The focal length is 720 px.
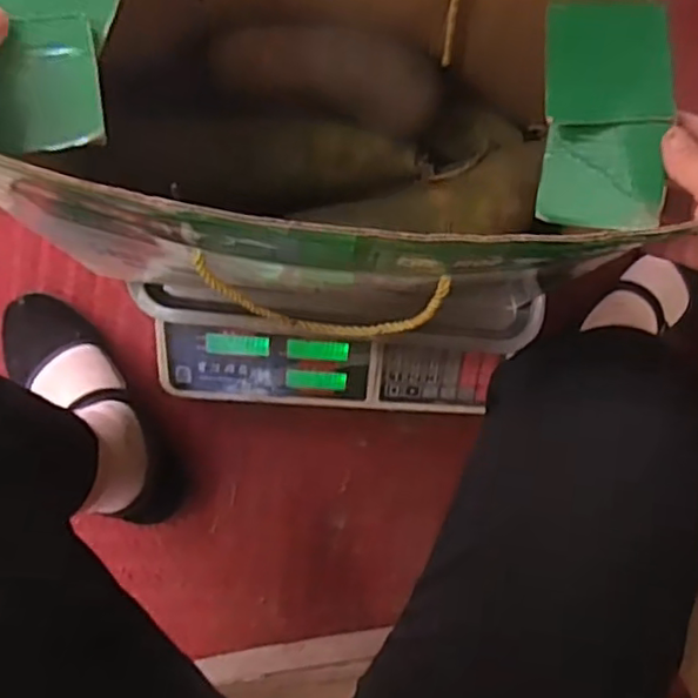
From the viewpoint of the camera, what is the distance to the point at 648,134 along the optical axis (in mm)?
374

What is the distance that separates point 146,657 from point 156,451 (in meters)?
0.186

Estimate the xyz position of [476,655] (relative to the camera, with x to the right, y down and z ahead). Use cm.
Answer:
(6.9, 16.1, 37.5)

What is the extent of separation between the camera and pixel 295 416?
717mm

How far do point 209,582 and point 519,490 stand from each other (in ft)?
1.462

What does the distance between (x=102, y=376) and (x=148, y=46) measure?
0.319 metres

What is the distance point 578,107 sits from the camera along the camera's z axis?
388 millimetres

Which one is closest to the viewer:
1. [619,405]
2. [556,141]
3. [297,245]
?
[619,405]

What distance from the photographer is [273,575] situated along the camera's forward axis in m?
0.723

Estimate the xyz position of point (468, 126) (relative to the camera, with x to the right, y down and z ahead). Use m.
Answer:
(0.091, -0.165, 0.525)

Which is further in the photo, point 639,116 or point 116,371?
point 116,371

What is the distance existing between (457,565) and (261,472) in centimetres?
36.7

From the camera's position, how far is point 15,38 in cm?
35.5

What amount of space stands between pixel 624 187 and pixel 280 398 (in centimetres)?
41.2

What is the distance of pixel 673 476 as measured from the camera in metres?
0.331

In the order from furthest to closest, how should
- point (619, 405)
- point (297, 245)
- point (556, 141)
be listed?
point (297, 245), point (556, 141), point (619, 405)

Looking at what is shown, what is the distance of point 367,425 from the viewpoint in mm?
736

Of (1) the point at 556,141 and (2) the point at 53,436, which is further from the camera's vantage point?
(2) the point at 53,436

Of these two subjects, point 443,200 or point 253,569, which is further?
point 253,569

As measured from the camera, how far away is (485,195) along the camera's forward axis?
19.38 inches

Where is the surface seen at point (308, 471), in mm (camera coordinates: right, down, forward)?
(-35, 121, 723)

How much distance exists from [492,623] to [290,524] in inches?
14.88

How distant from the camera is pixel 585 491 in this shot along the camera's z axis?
1.158ft
